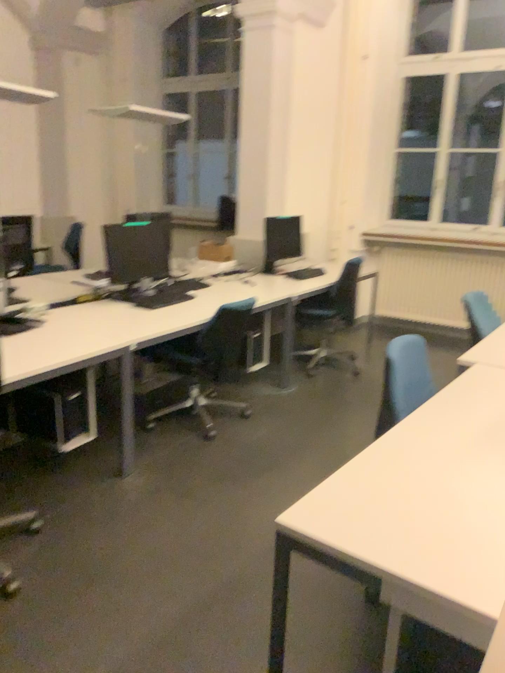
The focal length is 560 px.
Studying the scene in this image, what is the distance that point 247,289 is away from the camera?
4.01 metres

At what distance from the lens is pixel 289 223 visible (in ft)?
16.2

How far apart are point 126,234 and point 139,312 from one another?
622mm

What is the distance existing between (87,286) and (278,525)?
120 inches

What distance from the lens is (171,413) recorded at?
358 cm

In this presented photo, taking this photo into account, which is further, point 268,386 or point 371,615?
point 268,386

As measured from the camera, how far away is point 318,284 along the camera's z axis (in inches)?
176

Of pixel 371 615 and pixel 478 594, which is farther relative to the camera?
pixel 371 615

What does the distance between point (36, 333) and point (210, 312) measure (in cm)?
94

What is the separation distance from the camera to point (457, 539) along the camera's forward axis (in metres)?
1.26

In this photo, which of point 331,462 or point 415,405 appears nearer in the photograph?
point 415,405

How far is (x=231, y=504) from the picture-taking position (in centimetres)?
268

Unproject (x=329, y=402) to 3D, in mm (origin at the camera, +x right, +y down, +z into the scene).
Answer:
(548, 519, 3982)

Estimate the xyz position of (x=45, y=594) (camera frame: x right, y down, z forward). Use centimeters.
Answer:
(-76, 98, 207)

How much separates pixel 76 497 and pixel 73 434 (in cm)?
37

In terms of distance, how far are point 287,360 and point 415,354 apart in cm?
265

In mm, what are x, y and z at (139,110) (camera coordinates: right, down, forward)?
(-732, -1429, 3666)

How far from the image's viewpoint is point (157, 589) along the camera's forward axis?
2.12 m

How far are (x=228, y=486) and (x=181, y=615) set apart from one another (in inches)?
35.1

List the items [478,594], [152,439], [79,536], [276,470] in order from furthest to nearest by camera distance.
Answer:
[152,439], [276,470], [79,536], [478,594]

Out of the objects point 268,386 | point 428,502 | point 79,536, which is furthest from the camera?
point 268,386

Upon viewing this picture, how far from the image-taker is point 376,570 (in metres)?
1.18

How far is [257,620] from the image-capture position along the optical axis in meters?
1.99
